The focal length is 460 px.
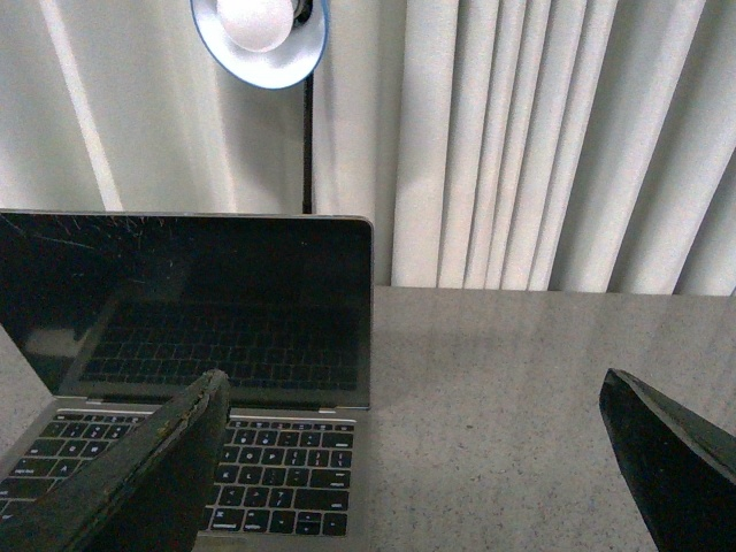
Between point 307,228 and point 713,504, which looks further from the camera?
point 307,228

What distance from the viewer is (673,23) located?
1.471 ft

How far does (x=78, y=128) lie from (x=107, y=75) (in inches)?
4.39

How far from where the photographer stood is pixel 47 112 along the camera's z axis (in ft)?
1.841

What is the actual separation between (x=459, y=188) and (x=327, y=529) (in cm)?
39.0

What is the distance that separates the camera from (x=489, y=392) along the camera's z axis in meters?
0.460

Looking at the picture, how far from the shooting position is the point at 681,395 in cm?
46.0

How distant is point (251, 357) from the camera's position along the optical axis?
37.8 cm

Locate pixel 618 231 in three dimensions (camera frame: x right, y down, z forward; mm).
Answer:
(319, -64, 582)

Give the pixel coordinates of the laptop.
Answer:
(196, 334)

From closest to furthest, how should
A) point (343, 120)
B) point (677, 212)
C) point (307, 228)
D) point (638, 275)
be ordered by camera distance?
point (307, 228), point (343, 120), point (677, 212), point (638, 275)

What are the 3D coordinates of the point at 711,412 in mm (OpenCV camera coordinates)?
(333, 127, 440)

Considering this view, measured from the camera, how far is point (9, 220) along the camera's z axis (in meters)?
0.293

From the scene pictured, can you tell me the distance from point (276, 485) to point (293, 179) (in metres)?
0.396

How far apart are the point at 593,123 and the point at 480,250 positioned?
20.0 centimetres

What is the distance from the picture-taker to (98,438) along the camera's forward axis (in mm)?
397

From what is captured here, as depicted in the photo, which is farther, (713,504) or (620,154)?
(620,154)

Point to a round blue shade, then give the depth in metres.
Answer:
(267, 69), 0.397 metres

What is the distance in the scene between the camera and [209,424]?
0.089m
